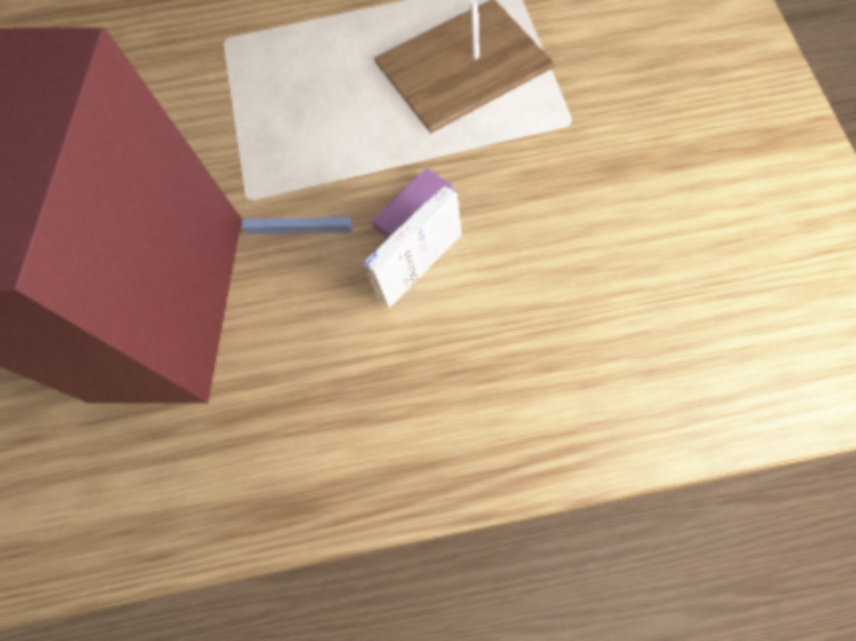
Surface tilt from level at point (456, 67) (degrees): 0
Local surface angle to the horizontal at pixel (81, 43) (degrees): 0
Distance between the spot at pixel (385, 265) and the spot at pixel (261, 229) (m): 0.151
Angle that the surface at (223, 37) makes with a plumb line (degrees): 88
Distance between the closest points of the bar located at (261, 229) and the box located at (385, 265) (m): 0.063
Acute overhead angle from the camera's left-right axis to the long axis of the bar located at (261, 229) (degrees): 1
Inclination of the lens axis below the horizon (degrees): 68
